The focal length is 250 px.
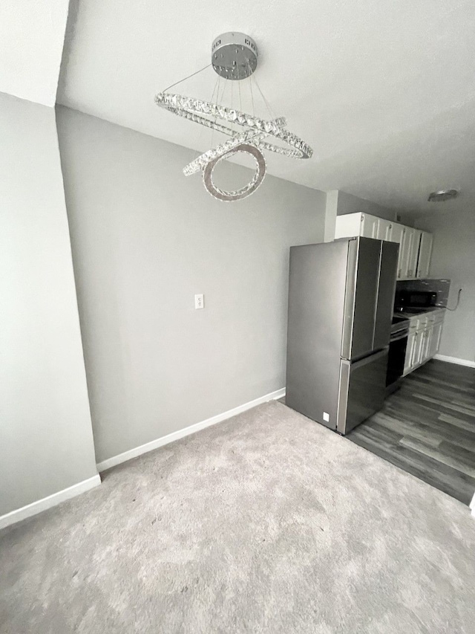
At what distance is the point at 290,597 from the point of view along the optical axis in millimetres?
1156

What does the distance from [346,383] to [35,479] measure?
2.35 metres

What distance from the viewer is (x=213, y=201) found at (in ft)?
7.02

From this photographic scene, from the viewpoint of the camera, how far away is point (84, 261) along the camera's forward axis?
65.2 inches

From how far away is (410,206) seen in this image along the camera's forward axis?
145 inches

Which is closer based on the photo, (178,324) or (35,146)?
(35,146)

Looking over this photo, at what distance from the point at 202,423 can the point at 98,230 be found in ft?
6.03

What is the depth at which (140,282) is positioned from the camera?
1.88 meters

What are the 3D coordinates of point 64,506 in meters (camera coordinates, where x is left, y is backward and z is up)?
(1.11, -1.62, -1.21)

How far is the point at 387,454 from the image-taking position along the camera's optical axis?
208 cm

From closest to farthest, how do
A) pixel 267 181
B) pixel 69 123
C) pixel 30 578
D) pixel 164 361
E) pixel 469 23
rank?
pixel 469 23, pixel 30 578, pixel 69 123, pixel 164 361, pixel 267 181

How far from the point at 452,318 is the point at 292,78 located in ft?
15.1

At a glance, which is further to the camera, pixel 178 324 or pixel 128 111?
pixel 178 324

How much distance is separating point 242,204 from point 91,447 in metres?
2.27

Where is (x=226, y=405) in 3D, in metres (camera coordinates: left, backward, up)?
(0.11, -2.56, -0.89)

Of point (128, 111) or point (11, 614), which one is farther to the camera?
point (128, 111)

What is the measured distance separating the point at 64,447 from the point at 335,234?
10.7 feet

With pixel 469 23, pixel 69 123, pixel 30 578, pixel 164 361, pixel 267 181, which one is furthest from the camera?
pixel 267 181

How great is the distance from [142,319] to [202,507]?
133 centimetres

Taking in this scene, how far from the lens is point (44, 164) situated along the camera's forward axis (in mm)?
1382

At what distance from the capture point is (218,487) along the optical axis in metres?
1.75

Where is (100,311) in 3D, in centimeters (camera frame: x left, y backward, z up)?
(95, -175, 4)

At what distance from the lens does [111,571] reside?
126 cm
